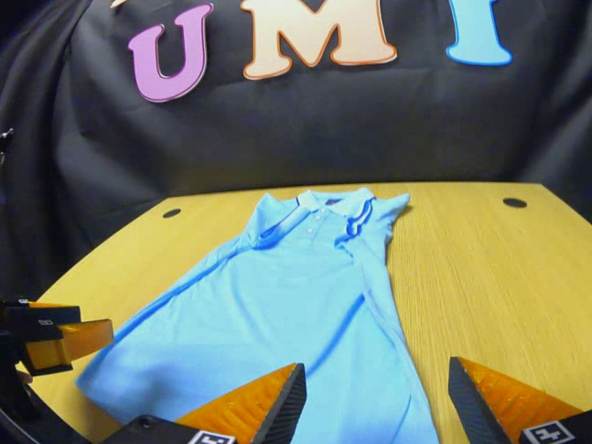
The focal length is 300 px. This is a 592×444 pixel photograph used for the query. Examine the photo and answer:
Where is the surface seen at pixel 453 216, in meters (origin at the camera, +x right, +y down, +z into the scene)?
(0.281, -0.015, 0.472)

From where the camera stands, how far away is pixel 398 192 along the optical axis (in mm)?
625

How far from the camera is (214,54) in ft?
1.993

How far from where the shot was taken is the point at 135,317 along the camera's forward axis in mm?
357

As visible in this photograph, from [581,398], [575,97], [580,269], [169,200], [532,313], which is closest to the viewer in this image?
[581,398]

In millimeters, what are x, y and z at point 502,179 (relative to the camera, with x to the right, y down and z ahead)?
(531, -139, 621)

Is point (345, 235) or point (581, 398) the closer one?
point (581, 398)

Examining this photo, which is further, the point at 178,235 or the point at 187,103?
the point at 187,103

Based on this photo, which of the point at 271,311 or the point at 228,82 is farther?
the point at 228,82

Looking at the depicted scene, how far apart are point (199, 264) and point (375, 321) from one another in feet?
0.963

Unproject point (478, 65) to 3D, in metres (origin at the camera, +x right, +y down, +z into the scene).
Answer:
(0.389, -0.436, 0.493)

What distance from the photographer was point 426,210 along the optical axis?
0.518 m

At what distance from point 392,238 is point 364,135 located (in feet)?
1.117

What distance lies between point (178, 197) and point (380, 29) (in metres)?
0.749

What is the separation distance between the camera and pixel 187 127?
2.340ft

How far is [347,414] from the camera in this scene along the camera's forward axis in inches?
7.74

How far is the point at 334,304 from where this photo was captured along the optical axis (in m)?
0.328

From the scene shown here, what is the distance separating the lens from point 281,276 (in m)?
0.399

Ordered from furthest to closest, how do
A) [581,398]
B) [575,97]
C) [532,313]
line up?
[575,97]
[532,313]
[581,398]

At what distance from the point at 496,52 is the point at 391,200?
50.8 cm

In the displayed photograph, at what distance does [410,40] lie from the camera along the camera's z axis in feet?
1.694

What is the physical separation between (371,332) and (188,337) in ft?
0.728

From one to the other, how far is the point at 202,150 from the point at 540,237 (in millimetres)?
806
